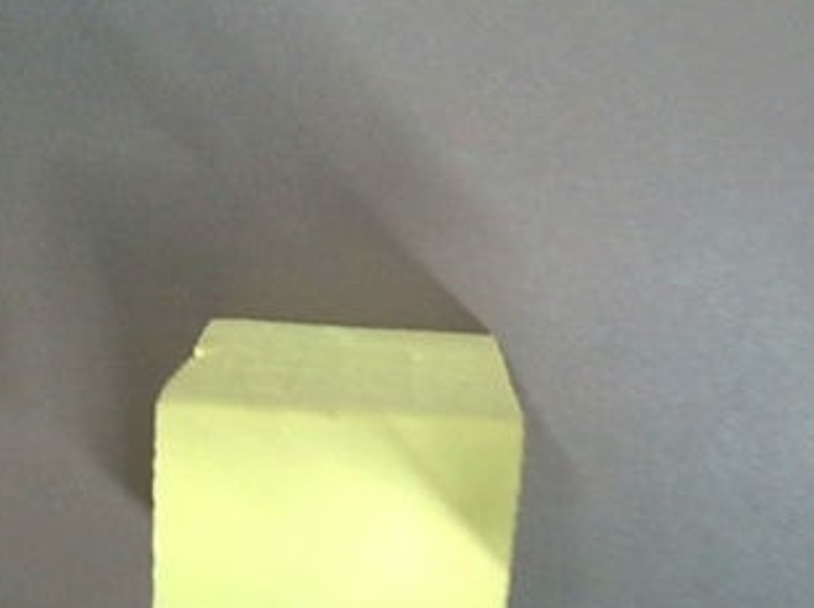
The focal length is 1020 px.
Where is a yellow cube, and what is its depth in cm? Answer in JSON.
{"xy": [330, 522], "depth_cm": 17.4}
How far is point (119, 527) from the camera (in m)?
0.24
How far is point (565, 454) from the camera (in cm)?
23.5
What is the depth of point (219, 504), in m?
0.17
